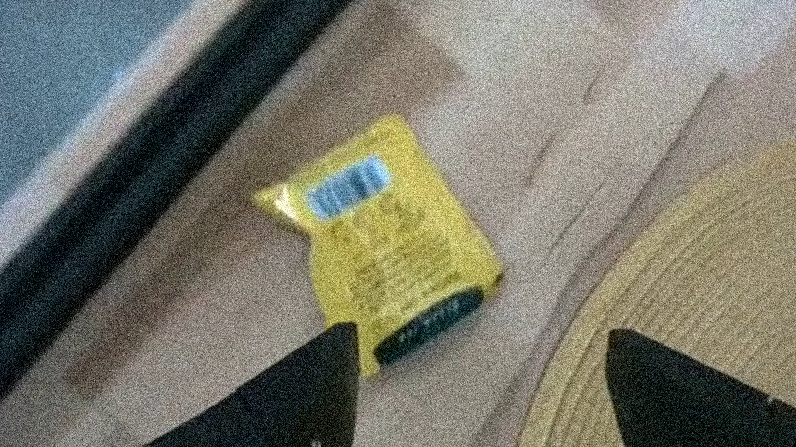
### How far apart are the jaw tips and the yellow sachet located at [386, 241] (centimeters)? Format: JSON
{"estimate_cm": 9.0}

